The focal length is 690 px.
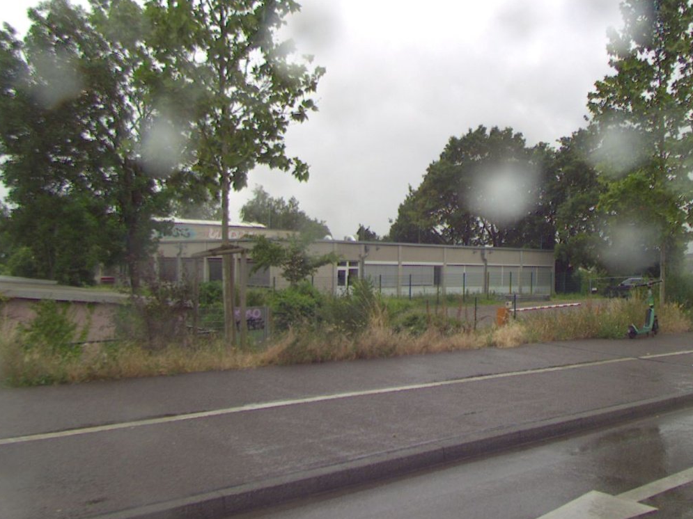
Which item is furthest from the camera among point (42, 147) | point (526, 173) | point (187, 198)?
point (526, 173)

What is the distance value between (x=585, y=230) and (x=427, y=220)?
20193mm

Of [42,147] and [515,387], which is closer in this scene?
[515,387]

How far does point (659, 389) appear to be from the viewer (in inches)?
324

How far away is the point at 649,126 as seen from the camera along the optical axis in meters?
17.7

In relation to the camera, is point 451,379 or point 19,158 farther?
point 19,158

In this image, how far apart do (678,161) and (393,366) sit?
1050cm

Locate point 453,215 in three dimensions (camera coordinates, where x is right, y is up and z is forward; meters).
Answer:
(11.73, 4.63, 75.35)

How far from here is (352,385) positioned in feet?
26.1

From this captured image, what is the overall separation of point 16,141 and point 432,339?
1151 inches

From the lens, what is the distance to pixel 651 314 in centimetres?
1464

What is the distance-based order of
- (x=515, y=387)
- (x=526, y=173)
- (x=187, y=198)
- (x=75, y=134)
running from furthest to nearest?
(x=526, y=173) > (x=187, y=198) > (x=75, y=134) > (x=515, y=387)

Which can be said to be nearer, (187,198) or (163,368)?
(163,368)

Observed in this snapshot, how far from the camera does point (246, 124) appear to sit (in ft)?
35.2

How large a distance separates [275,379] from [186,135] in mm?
4043

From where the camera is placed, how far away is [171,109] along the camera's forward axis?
914 centimetres

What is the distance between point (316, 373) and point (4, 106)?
82.0ft

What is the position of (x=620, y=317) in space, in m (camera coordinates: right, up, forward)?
(5.89, -1.20, 14.45)

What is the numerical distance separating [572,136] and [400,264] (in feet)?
79.1

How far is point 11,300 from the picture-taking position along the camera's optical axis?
18265 millimetres

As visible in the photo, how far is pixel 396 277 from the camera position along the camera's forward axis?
51.2 metres

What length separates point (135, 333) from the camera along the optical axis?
9.74 meters

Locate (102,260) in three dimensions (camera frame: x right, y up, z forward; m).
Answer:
(-12.71, -0.06, 37.08)
